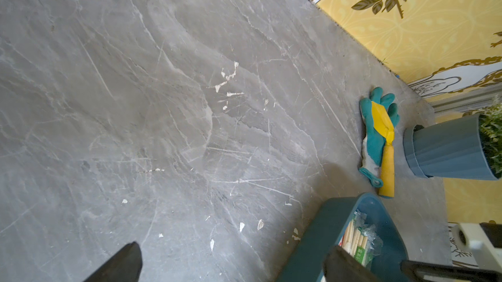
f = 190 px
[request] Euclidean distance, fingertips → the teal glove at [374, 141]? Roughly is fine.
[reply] around 44 centimeters
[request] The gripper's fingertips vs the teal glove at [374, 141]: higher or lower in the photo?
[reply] lower
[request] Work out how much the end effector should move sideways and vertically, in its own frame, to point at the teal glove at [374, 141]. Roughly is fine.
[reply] right 30 centimeters and down 8 centimeters
